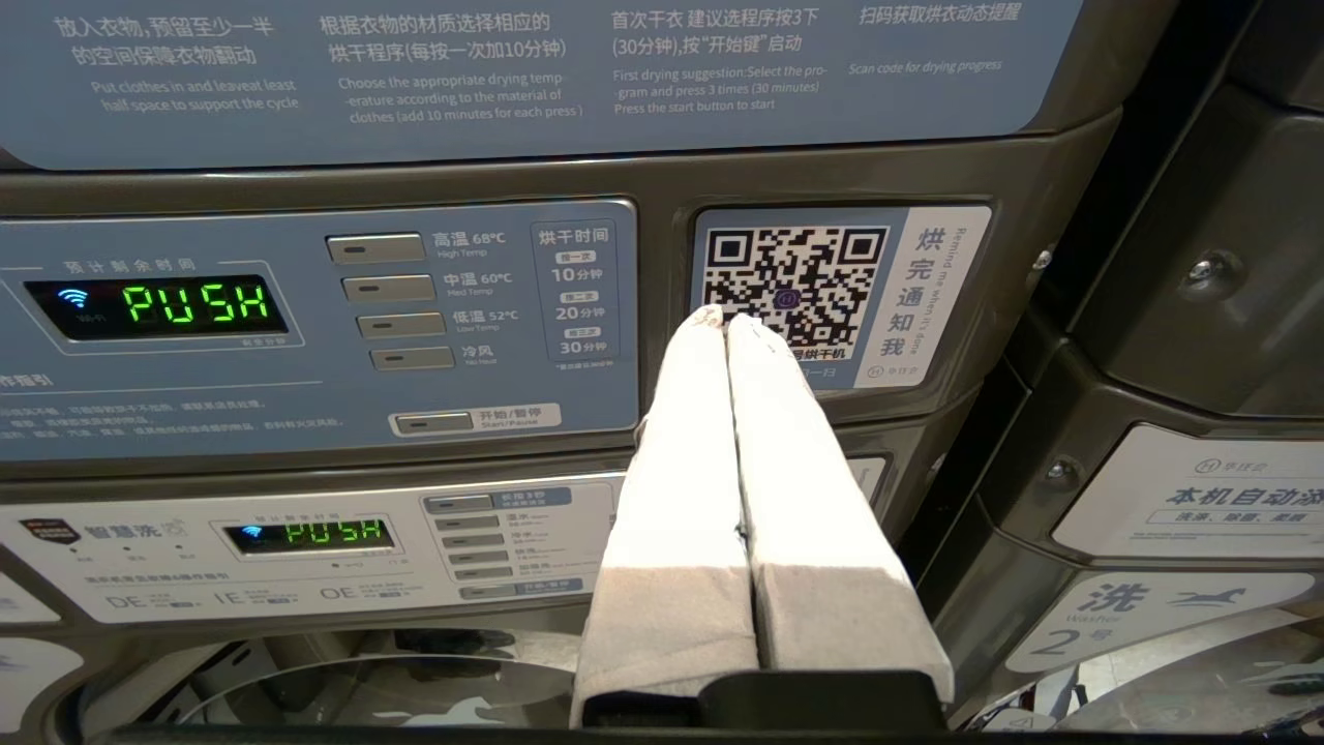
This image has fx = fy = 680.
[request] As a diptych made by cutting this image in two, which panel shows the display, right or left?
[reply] left
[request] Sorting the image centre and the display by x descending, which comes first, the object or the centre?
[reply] the centre
